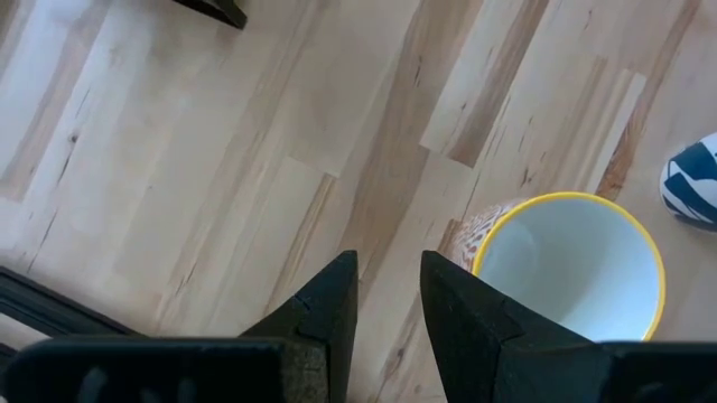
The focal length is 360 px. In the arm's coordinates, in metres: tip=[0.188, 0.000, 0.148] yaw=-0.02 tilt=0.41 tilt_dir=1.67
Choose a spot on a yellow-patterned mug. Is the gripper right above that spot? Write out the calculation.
Yellow-patterned mug: at (571, 263)
Going straight down, the gripper lands at: (387, 243)
Error right in the picture ≈ 0.133 m
Error up in the picture ≈ -0.015 m
Picture right, in the arm's axes = (cos(yaw), sin(yaw)) = (cos(-0.02), sin(-0.02)) = (1.000, -0.020)
Picture up, in the arm's axes = (-sin(yaw), cos(yaw)) = (0.020, 1.000)
Move = error right × picture right + error up × picture up = 0.133 × (1.000, -0.020) + (-0.015) × (0.020, 1.000) = (0.133, -0.018) m
Target = tip + move = (0.188, 0.000) + (0.133, -0.018) = (0.321, -0.018) m
Length of the move = √(0.133² + (-0.018)²) = 0.134 m
Lined up (within 0.02 m)? 0.134 ≥ 0.02, so no
